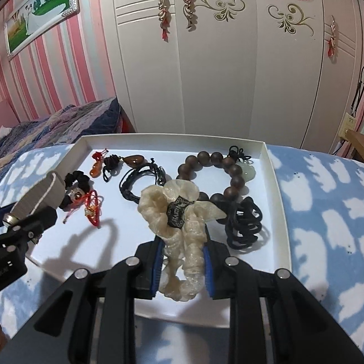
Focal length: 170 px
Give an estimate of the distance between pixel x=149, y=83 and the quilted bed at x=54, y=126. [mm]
790mm.
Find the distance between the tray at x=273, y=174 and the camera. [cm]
19.5cm.
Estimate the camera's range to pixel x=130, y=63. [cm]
74.2cm.
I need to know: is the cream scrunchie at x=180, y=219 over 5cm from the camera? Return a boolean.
True
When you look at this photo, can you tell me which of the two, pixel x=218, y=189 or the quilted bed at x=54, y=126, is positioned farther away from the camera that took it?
The quilted bed at x=54, y=126.
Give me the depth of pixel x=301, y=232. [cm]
16.9cm.
